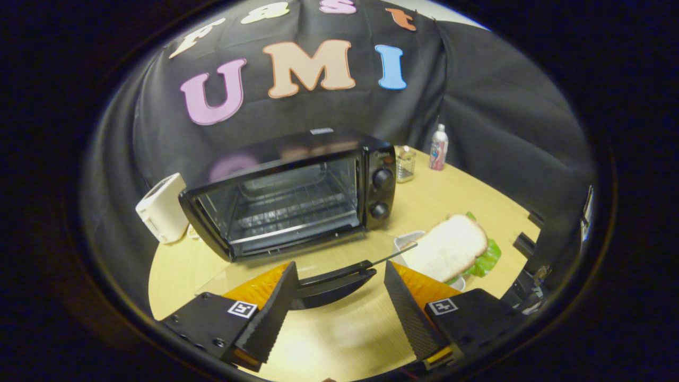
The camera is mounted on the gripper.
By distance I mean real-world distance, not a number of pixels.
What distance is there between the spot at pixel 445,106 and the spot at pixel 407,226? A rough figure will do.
Estimated: 96 centimeters.
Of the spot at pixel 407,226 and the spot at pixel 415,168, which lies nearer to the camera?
The spot at pixel 407,226 is closest.
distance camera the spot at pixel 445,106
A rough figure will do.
Estimated at 78 centimeters.
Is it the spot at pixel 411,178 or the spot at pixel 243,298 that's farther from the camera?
The spot at pixel 411,178, I'd say.
